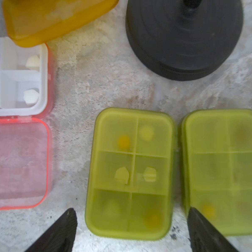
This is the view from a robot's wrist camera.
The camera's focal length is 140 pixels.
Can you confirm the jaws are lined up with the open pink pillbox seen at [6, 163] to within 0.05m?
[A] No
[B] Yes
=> A
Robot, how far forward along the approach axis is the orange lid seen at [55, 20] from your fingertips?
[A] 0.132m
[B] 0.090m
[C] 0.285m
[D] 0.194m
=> B
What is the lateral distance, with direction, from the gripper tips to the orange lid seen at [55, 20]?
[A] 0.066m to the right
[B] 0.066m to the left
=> B
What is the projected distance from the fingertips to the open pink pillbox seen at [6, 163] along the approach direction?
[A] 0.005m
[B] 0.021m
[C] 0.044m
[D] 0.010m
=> C
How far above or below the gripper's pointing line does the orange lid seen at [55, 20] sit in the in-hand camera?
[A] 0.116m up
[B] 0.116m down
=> A
